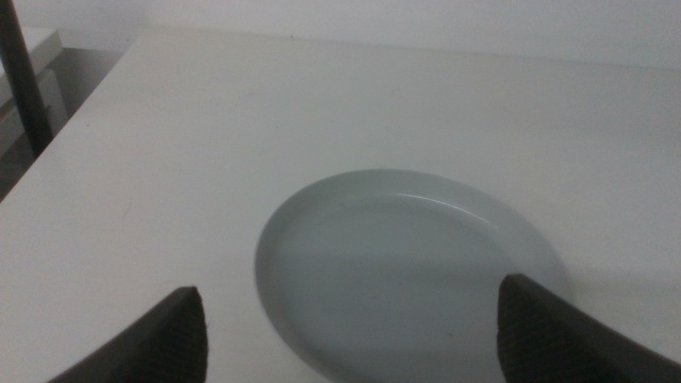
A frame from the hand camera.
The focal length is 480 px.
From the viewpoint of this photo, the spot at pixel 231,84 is 48 cm away.
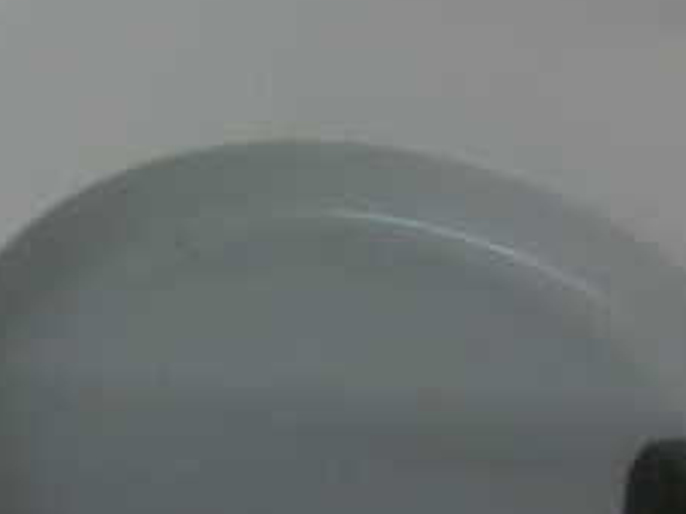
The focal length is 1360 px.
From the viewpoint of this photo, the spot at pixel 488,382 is 32 cm away.
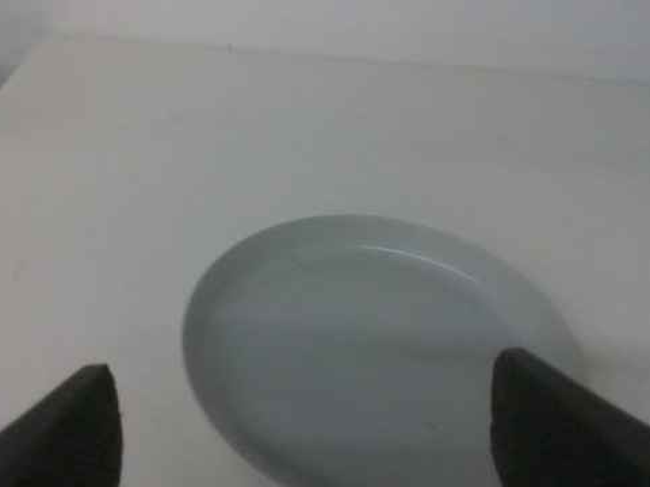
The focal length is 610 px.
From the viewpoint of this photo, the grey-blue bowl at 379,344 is 30 cm away.
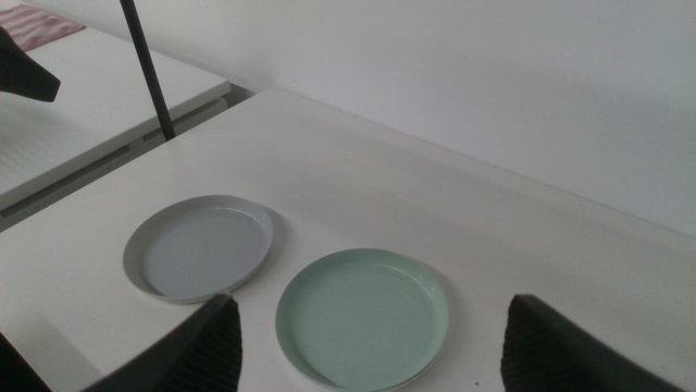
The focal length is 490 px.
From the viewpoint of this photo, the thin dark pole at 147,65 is 80 cm away.
